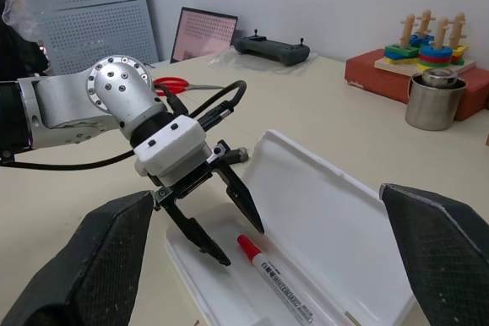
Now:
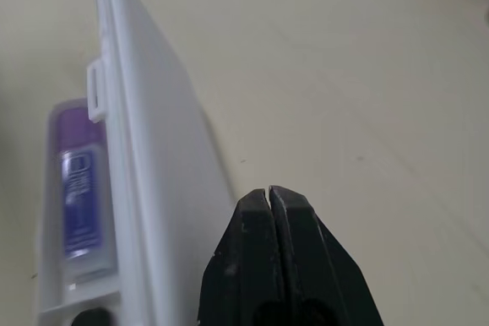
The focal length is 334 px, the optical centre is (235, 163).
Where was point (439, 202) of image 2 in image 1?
hidden
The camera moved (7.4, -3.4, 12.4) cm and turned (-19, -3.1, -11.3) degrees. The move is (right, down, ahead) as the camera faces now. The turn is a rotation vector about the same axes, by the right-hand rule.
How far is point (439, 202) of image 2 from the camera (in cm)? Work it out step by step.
Same point in image 1: hidden, so can't triangulate
Depth: about 21.8 cm
